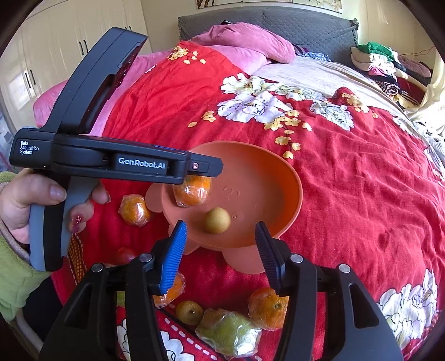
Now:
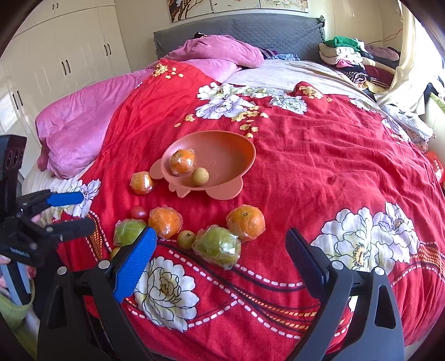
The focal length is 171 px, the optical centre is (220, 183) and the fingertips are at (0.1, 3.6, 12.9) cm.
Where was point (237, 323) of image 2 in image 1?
out of view
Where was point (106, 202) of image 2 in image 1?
[91, 228]
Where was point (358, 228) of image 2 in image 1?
[395, 311]
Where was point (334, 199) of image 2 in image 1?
[384, 276]
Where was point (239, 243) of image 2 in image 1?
[259, 335]
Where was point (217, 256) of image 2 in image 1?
[229, 355]
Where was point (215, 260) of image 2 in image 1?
[226, 355]
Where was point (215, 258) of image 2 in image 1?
[226, 355]
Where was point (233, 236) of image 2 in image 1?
[255, 332]
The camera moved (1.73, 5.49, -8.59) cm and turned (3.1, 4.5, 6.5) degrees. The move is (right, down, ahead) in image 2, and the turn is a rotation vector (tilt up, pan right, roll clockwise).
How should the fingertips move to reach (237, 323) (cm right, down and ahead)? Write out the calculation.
Same point in image 1: out of view, so can't triangulate
Depth by eye ≈ 12.2 cm
Right of the camera ≈ 1.6 cm
Down from the camera ≈ 13.6 cm
Offset = (right, down, depth) - fingertips = (1.6, 13.6, 12.2) - (0.1, 3.6, 12.9) = (1.5, 10.0, -0.7) cm
Between the fingers? no
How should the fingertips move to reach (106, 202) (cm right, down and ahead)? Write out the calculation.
Same point in image 1: (91, 228)
Lens distortion: too large to triangulate
Depth by eye ≈ 24.1 cm
Right of the camera ≈ -19.3 cm
Down from the camera ≈ 3.3 cm
Offset = (right, down, depth) - fingertips = (-19.3, 3.3, 24.1) - (0.1, 3.6, 12.9) = (-19.4, -0.3, 11.2) cm
Between the fingers? no
